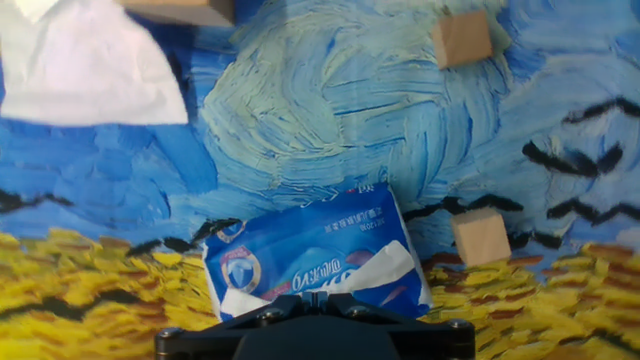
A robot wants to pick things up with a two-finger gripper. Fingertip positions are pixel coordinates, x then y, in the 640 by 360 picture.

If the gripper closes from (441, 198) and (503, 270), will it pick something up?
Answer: Yes

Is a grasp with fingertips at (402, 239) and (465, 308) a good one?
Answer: No

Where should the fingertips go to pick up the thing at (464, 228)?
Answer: [[439, 242], [510, 223]]

